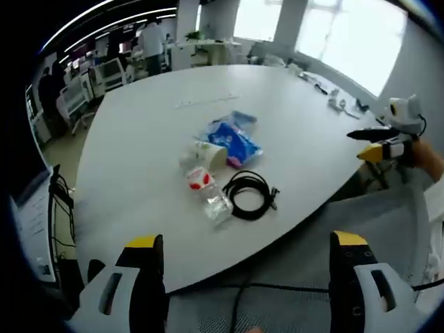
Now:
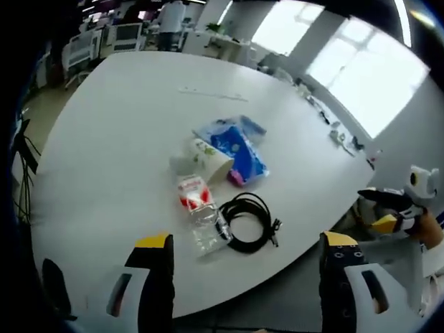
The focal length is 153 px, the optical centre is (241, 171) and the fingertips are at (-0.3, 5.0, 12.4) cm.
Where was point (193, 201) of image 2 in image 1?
[197, 185]
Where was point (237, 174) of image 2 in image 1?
[235, 158]
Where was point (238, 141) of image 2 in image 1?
[230, 132]
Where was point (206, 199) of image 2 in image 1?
[207, 181]
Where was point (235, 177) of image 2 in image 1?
[233, 162]
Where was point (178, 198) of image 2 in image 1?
[190, 188]
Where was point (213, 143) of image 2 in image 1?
[210, 140]
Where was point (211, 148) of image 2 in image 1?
[206, 144]
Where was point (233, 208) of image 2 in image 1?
[235, 186]
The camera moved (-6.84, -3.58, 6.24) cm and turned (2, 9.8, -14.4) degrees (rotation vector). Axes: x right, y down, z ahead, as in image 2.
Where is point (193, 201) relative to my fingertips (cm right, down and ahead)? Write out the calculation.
In image 1: (197, 185)
Lens distortion: small
Corrected for the turn = (197, 185) rotated by (-2, -9.8, 14.4) degrees = (164, 176)
Shift in x = 164 − 193 = -29 px
Pixels from centre = 164 − 241 = -77 px
Depth = (focal length × move right − pixels from centre × move ahead) / shift = (153 × (-6.84) − (-77) × 6.24) / (-29) = (-1046.52 − (-480.48)) / (-29) = -566.04 / (-29) = 19.5 cm
Right of the camera ≈ -6.5 cm
Down from the camera ≈ 4.1 cm
Offset = (right, down, depth) − fingertips = (-6.5, 4.1, 19.5) − (-0.3, 5.0, 12.4) = (-6.2, -0.9, 7.1) cm
Between the fingers? no
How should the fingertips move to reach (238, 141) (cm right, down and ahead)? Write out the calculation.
In image 1: (230, 132)
Lens distortion: small
Corrected for the turn = (230, 132) rotated by (-2, -9.8, 14.4) degrees = (213, 132)
Shift in x = 213 − 238 = -25 px
Pixels from centre = 213 − 241 = -28 px
Depth = (focal length × move right − pixels from centre × move ahead) / shift = (153 × (-6.84) − (-28) × 6.24) / (-25) = (-1046.52 − (-174.72)) / (-25) = -871.8 / (-25) = 34.9 cm
Right of the camera ≈ -0.7 cm
Down from the camera ≈ -7.1 cm
Offset = (right, down, depth) − fingertips = (-0.7, -7.1, 34.9) − (-0.3, 5.0, 12.4) = (-0.4, -12.1, 22.5) cm
Between the fingers? no
